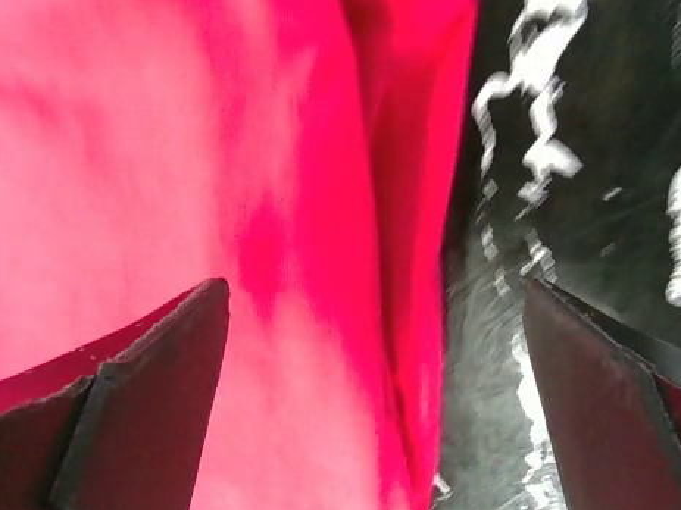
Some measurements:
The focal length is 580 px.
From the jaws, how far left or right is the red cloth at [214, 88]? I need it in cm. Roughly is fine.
4 to the left
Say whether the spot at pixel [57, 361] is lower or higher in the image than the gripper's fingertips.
lower
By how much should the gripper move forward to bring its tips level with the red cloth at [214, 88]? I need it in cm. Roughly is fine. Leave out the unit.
3
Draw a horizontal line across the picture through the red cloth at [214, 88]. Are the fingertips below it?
yes
